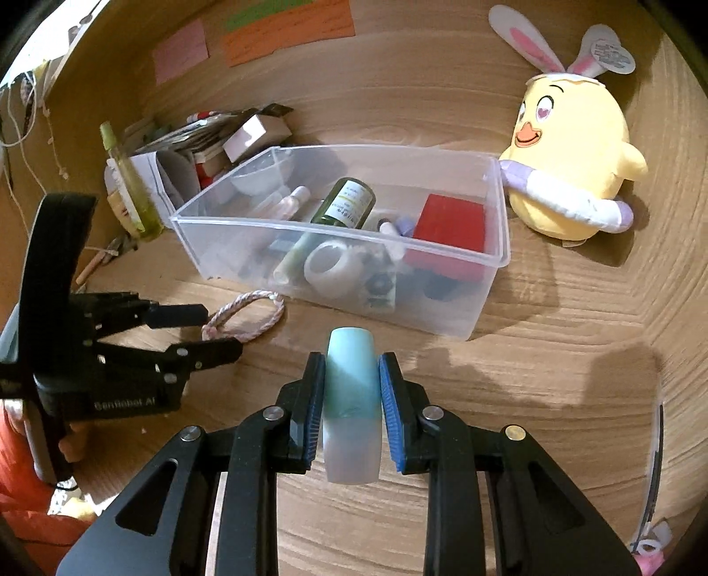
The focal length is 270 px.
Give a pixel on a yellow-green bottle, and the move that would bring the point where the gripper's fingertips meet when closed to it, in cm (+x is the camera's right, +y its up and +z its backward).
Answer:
(128, 186), offset (-33.2, 19.9, -16.0)

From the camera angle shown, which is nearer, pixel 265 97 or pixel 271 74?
pixel 271 74

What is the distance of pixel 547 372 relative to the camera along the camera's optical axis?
139mm

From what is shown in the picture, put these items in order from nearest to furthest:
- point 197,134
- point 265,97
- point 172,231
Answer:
point 197,134, point 265,97, point 172,231

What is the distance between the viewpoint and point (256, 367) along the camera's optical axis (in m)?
0.177

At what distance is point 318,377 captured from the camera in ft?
0.327

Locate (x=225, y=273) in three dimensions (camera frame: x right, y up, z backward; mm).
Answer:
(-114, 20, -238)

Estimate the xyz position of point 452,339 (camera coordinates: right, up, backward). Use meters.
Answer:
(0.069, -0.030, -0.171)

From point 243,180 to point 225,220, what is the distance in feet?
0.394

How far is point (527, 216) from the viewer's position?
21.1cm

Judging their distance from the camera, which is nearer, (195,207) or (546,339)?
(546,339)

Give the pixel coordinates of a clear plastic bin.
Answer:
[496,262]

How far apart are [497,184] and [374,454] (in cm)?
18.5

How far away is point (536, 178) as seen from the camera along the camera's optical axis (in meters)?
0.162

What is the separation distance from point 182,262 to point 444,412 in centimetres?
32.6

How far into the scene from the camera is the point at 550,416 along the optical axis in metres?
0.119

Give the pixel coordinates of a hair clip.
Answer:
(651, 541)

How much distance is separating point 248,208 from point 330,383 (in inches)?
9.66

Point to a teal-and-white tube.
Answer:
(352, 399)

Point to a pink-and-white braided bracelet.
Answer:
(248,319)

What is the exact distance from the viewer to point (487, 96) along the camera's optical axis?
0.781 ft

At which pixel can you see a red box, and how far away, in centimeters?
(452, 222), 20.5 centimeters

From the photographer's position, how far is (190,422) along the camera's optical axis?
149mm
